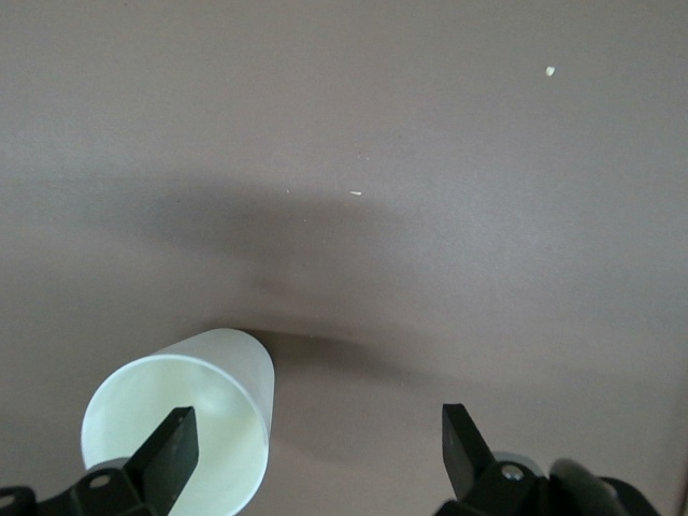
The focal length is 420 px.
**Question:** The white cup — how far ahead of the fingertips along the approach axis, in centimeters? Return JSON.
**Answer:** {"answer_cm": 3.6}

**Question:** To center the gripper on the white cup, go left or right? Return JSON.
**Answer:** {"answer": "left"}

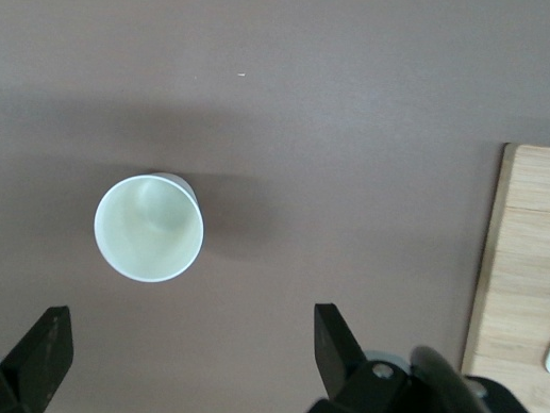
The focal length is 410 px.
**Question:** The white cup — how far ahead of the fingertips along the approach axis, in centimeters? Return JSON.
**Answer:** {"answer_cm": 20.3}

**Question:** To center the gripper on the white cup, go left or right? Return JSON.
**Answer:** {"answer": "left"}

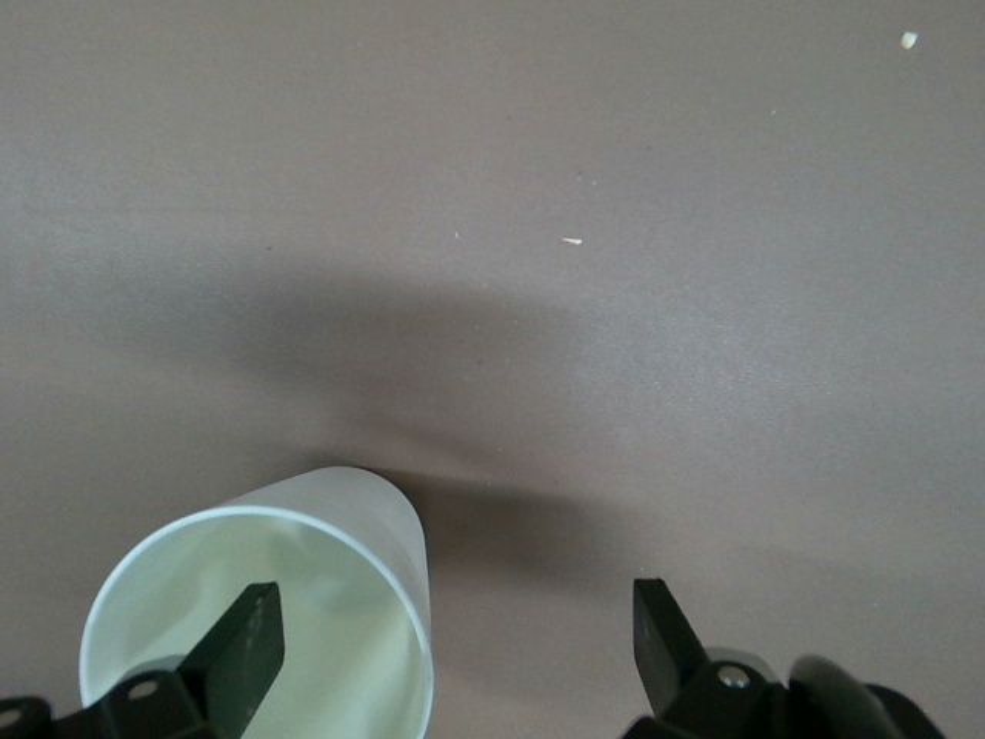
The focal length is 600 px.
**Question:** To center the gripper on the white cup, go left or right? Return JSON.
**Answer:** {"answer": "left"}

